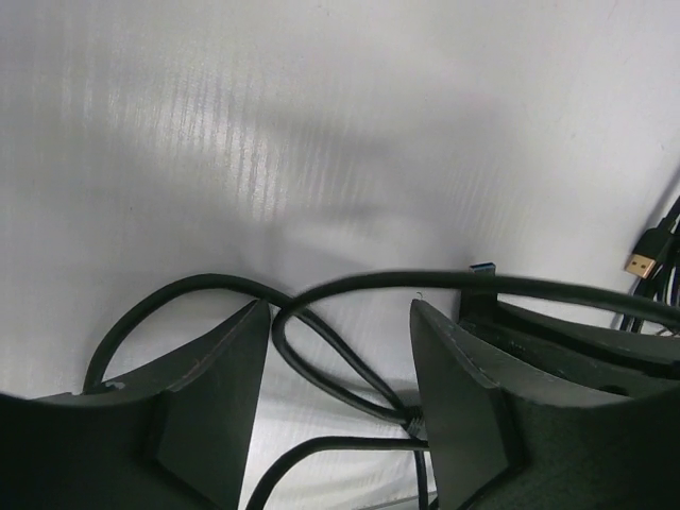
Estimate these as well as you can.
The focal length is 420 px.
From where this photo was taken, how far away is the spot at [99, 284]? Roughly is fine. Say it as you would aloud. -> one hundred twenty-six millimetres
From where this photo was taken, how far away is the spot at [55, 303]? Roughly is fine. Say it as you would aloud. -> one hundred twenty-three millimetres
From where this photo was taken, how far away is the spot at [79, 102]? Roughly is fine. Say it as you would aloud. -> one hundred ten millimetres
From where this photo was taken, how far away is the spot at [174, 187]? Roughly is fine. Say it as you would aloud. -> one hundred twenty-seven millimetres
